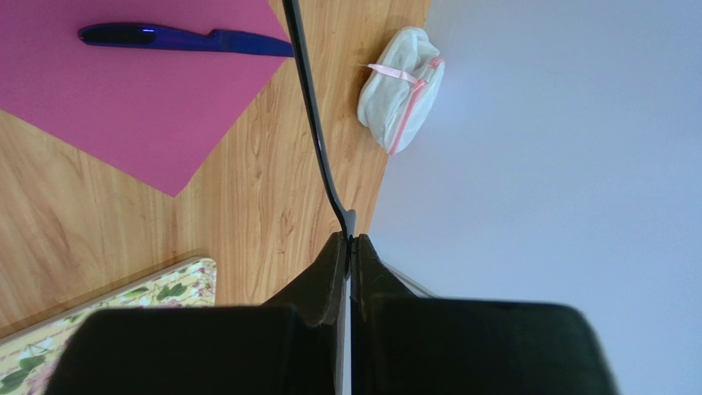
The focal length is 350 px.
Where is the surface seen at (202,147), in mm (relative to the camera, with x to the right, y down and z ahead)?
(-142, -48, 348)

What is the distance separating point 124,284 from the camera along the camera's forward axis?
1.145 ft

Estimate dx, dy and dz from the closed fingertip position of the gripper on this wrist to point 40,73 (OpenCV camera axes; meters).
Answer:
(-0.194, -0.095, 0.074)

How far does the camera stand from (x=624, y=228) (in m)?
0.500

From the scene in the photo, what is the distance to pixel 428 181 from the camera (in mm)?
669

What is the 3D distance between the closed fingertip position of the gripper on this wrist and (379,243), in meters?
0.655

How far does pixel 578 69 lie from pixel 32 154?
59.8 centimetres

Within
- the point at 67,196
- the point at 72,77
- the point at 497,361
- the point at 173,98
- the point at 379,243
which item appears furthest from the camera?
the point at 379,243

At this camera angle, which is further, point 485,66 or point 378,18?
point 485,66

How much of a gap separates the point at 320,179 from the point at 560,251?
15.81 inches

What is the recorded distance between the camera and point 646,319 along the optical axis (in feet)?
1.710

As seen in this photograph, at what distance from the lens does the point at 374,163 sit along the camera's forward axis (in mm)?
675

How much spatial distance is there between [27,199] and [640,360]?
790 millimetres

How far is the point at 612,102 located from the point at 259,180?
47.3 cm

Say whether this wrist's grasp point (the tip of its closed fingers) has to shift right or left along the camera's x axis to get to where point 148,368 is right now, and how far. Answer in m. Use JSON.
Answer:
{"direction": "left", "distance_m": 0.017}

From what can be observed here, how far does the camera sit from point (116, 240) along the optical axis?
0.319 m

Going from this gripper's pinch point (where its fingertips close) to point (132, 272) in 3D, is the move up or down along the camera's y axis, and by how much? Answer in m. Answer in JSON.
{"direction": "down", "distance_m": 0.059}

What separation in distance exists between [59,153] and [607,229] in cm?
65.0

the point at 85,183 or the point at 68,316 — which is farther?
the point at 68,316

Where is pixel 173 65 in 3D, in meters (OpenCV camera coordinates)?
(-0.141, -0.107, 0.287)

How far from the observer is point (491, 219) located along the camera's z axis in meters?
0.616

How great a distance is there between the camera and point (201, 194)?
14.72 inches

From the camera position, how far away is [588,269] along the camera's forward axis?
545mm

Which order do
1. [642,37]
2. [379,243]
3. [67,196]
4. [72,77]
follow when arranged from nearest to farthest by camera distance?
[72,77]
[67,196]
[642,37]
[379,243]

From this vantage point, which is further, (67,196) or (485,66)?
(485,66)

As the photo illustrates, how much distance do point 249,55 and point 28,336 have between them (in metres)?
0.306

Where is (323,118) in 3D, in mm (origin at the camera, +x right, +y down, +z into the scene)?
(-31, -105, 481)
